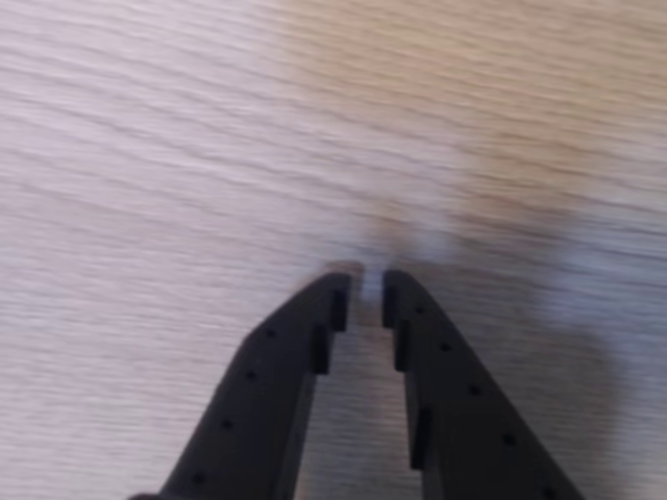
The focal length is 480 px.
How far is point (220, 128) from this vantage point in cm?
11.8

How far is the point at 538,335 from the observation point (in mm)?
136

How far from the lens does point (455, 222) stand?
0.13m

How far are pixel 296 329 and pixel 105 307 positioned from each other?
68 mm

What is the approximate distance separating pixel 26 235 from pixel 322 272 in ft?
0.29

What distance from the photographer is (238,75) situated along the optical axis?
0.11 meters

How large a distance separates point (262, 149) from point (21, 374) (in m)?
0.12

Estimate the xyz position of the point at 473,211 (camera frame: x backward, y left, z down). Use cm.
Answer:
(-12.7, -4.2, -0.7)

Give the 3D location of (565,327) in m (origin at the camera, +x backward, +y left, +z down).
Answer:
(-0.134, -0.077, 0.029)

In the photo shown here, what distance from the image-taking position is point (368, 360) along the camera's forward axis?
138 millimetres

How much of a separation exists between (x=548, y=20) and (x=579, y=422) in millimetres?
138

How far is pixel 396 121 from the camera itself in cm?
12.2

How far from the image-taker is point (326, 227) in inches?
5.02

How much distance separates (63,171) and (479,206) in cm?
11.7

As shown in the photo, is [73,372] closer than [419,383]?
No

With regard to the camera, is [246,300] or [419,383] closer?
[419,383]

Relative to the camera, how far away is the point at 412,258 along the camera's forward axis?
13.0 cm

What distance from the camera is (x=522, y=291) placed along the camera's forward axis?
5.20 inches

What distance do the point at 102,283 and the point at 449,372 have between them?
0.328 ft

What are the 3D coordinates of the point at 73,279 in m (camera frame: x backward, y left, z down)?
(-0.126, 0.075, 0.013)
